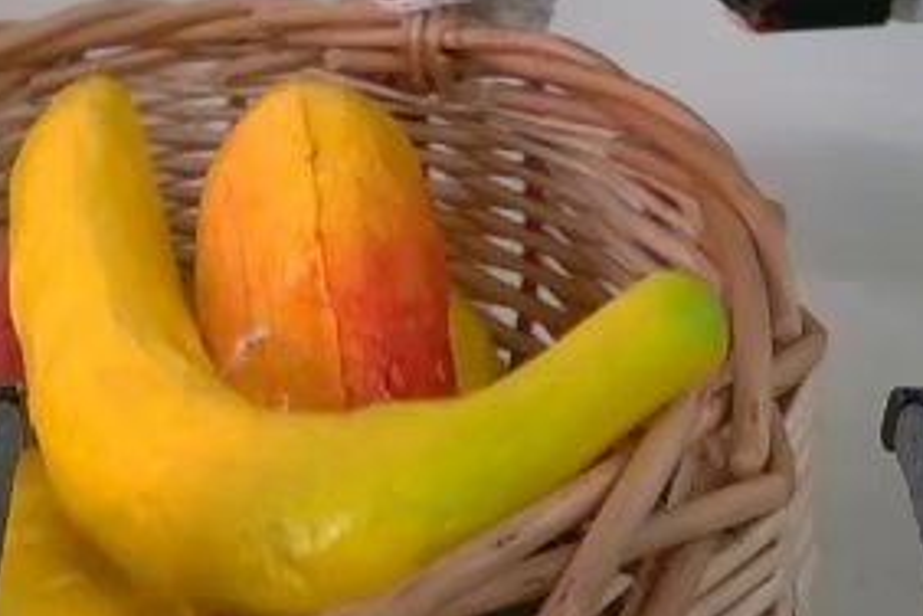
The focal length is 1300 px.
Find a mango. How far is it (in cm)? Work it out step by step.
Pixel: (322, 260)
Edges: (198, 250), (444, 240)
Size in pixels = √((444 - 198)² + (250 - 240)²) = 246 px
Actual size ≈ 4.4 cm
Distance = focal length × actual size / size in pixels = 1300 × 4.4 / 246 = 23.3 cm
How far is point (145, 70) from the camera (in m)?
0.28
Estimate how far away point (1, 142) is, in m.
0.28
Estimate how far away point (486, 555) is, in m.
0.14
